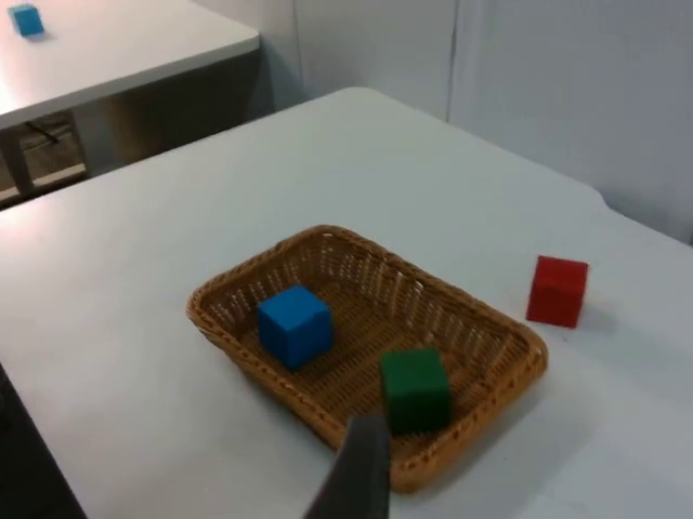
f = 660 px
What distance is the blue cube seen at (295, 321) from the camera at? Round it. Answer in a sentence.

Seen from the camera, the blue cube seen at (295, 321) lies at a depth of 0.59 m.

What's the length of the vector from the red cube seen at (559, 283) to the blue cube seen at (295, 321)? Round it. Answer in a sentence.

The direct distance between the red cube seen at (559, 283) and the blue cube seen at (295, 321) works out to 0.26 m.

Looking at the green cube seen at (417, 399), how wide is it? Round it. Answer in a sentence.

In reality, the green cube seen at (417, 399) is 0.05 m wide.

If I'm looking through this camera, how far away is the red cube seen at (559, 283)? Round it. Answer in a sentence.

In this image, the depth of the red cube seen at (559, 283) is roughly 0.63 m.

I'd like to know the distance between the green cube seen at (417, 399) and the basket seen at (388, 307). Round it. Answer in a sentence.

The vector from the green cube seen at (417, 399) to the basket seen at (388, 307) has a length of 0.16 m.

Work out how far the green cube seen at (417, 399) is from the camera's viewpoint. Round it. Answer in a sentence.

Seen from the camera, the green cube seen at (417, 399) lies at a depth of 0.52 m.

